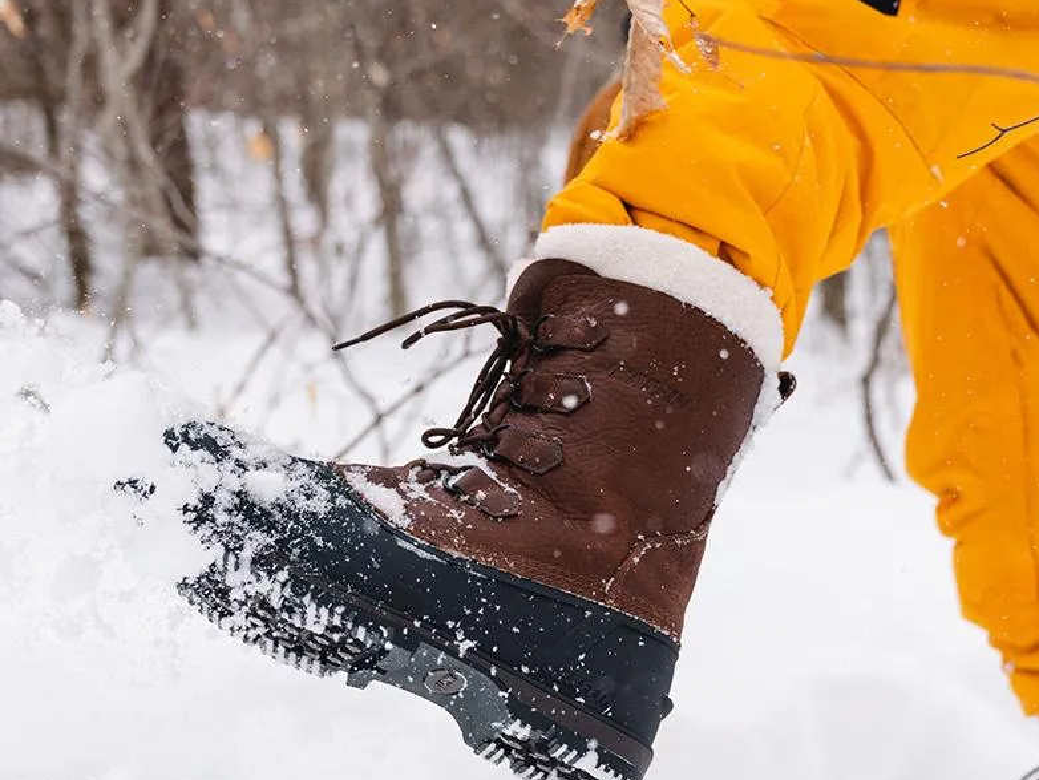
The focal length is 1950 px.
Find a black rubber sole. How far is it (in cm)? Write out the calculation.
Position in the image: (421, 617)
Edge pixels: (166, 441), (653, 740)
Span in pixels = √((653 - 166)² + (740 - 441)²) = 571 px
Physical span ≈ 30.3 cm
Distance from the camera = focal length × physical span / span in pixels = 1950 × 30.3 / 571 = 103.5 cm
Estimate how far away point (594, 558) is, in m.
1.076
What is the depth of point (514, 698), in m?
1.048
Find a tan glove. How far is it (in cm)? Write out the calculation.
Position in the image: (590, 129)
Edge pixels: (565, 184), (615, 79)
Span in pixels = √((615 - 565)² + (184 - 79)²) = 116 px
Physical span ≈ 7.9 cm
Distance from the camera = focal length × physical span / span in pixels = 1950 × 7.9 / 116 = 132.8 cm
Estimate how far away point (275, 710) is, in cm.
141.8
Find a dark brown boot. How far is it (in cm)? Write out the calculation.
Position in the image: (504, 525)
Edge pixels: (265, 647), (764, 382)
Span in pixels = √((764 - 265)² + (647 - 382)²) = 565 px
Physical span ≈ 31.0 cm
Distance from the camera = focal length × physical span / span in pixels = 1950 × 31.0 / 565 = 107.0 cm
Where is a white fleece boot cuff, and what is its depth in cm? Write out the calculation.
Position in the image: (675, 277)
Edge pixels: (553, 226), (781, 327)
Span in pixels = √((781 - 553)² + (327 - 226)²) = 249 px
Physical span ≈ 13.8 cm
Distance from the camera = focal length × physical span / span in pixels = 1950 × 13.8 / 249 = 108.1 cm
